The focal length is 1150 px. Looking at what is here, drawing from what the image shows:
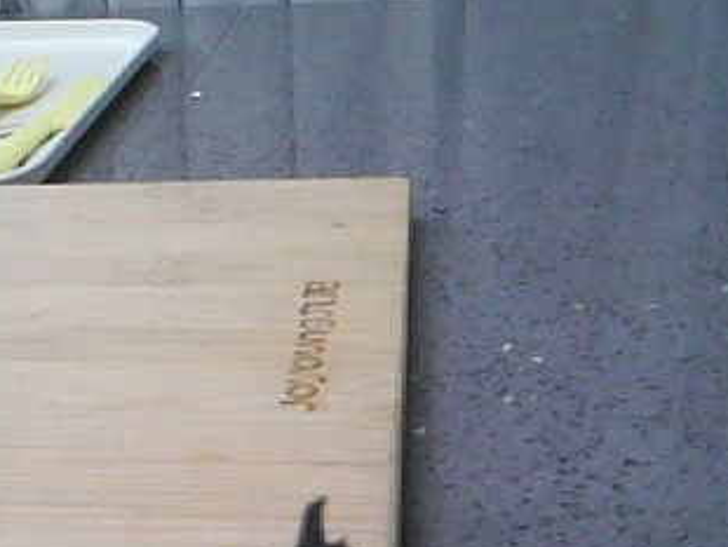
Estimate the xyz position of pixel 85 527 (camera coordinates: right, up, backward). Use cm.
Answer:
(-5.6, -5.1, -22.8)

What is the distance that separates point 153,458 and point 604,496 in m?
0.101

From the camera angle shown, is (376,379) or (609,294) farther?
(609,294)

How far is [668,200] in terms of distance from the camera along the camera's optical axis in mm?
426

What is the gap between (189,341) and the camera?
0.298m

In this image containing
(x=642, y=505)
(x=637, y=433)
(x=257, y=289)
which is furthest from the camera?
(x=257, y=289)

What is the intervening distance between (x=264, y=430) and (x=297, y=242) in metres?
0.106

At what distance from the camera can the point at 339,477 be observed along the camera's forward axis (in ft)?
0.793

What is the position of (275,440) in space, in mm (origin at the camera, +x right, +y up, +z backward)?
(-20, -37, -255)

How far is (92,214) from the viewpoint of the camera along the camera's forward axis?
15.09 inches

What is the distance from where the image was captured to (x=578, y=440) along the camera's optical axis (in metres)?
0.285

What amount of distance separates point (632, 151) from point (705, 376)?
0.181 m

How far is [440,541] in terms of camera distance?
249 mm

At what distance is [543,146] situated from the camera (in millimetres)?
485

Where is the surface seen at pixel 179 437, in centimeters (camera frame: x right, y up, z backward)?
(-4.1, -3.7, -25.7)

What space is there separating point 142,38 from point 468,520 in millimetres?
445

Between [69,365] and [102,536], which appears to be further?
[69,365]

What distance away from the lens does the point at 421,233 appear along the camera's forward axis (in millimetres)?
405

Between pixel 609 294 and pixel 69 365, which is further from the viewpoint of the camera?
pixel 609 294

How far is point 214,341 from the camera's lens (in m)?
0.298

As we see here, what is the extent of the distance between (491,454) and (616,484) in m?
0.029

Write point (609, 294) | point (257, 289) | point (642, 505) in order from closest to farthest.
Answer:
point (642, 505) → point (257, 289) → point (609, 294)
